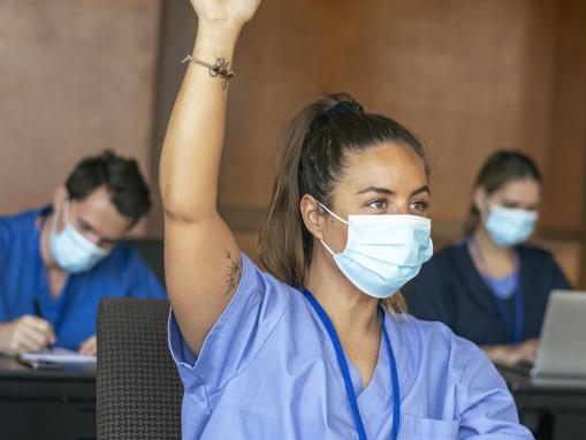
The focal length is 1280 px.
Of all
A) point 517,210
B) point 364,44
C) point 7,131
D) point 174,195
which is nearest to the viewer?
point 174,195

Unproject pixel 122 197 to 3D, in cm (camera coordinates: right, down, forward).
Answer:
(-44, -6, 327)

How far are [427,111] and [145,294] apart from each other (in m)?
3.60

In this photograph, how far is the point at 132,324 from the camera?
1.81m

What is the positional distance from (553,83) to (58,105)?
9.12ft

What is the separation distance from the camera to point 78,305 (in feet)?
11.2

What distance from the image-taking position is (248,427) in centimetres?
162

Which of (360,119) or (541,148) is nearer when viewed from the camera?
(360,119)

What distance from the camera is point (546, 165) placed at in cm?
692

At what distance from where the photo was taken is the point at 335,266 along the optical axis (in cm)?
182

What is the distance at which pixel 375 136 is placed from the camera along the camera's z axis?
179 cm

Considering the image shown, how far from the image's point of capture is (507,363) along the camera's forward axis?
355 cm

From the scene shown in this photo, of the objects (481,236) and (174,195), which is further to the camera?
(481,236)

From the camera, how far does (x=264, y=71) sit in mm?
6488

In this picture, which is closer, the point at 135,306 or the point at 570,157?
the point at 135,306

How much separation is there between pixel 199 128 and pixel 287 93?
508 cm

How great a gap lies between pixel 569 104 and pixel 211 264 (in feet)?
17.9

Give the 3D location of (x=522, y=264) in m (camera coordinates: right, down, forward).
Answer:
(0.71, 0.14, 4.00)

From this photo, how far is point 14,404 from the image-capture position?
2.63m

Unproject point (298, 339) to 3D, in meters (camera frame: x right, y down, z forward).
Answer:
(0.01, 0.16, 1.68)

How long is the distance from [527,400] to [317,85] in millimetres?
3827

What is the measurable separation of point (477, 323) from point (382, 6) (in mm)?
3212

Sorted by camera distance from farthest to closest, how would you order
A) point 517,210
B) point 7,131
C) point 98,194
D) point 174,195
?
point 7,131 → point 517,210 → point 98,194 → point 174,195
